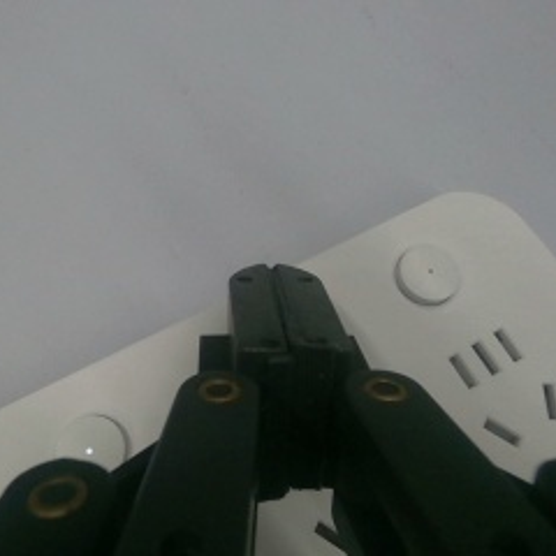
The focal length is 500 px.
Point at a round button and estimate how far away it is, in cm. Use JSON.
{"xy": [429, 272], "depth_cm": 11.4}
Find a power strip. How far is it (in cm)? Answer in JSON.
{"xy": [469, 316], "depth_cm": 11.1}
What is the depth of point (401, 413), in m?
0.065
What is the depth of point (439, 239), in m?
0.118
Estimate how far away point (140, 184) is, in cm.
15.8
